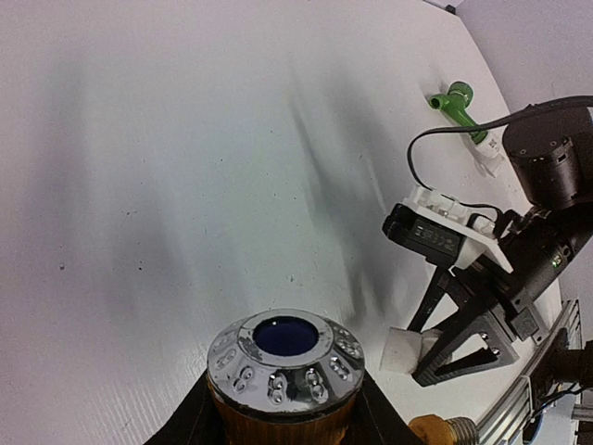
Operator: What distance separates the spot at pixel (451,424) from the camera in millimeters?
Robot: 85 mm
Operator: Which is closest to the camera between the spot at pixel (399,85) and the spot at pixel (108,277)?
Robot: the spot at pixel (108,277)
Operator: Let me know the depth of the green faucet at (454,98). Report lengths in millimeters.
Robot: 382 mm
Operator: How much is the distance from the spot at pixel (328,22) to the spot at pixel (436,419) in millimeters?
Robot: 408 mm
